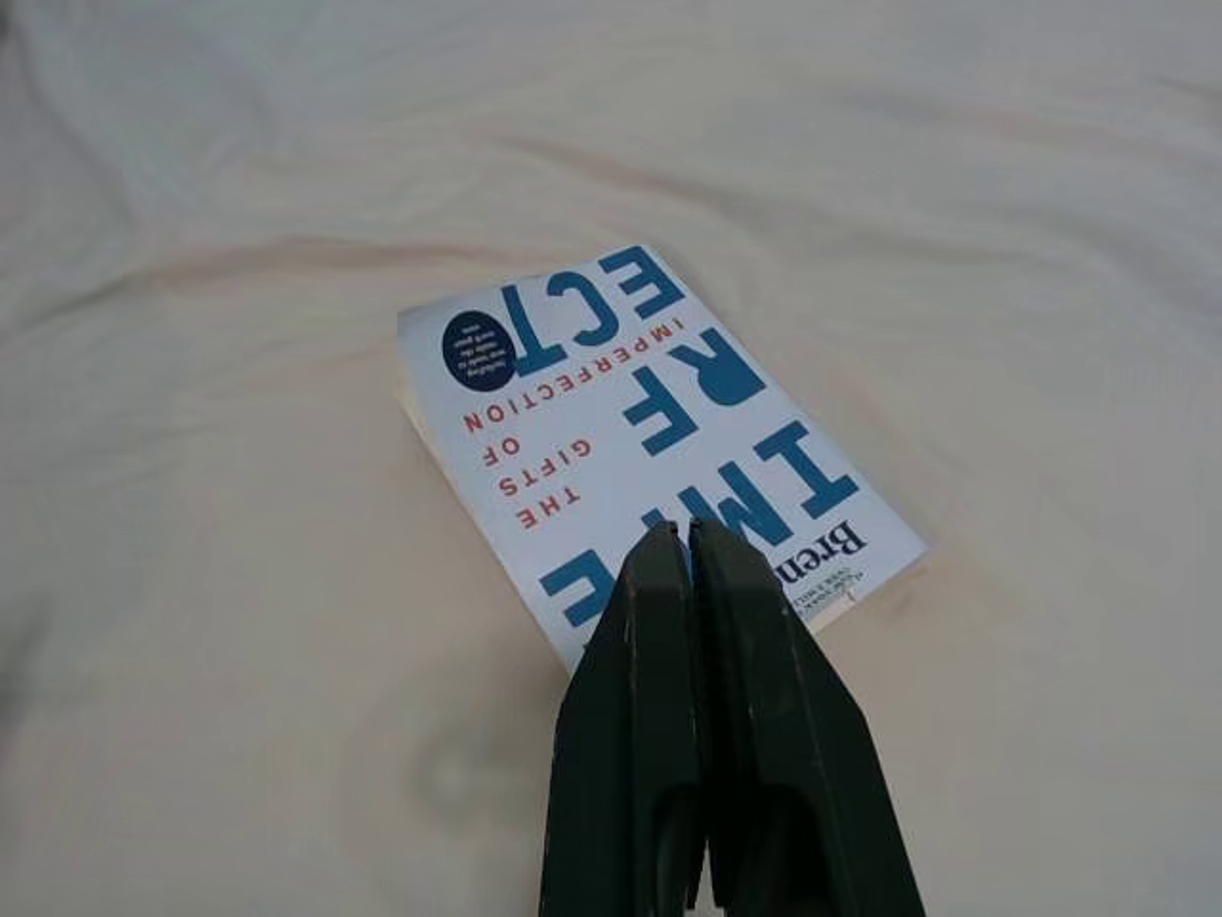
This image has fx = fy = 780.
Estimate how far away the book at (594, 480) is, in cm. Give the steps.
True span: about 13.9 cm
Edge pixels: (493, 548), (763, 368)
Apparent span = sqrt((763 - 493)^2 + (548 - 368)^2) = 324 px
Distance from the camera = focal length * true span / apparent span = 780 * 13.9 / 324 = 33.5 cm
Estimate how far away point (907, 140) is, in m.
0.401
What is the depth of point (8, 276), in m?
0.460
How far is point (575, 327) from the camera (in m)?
0.346
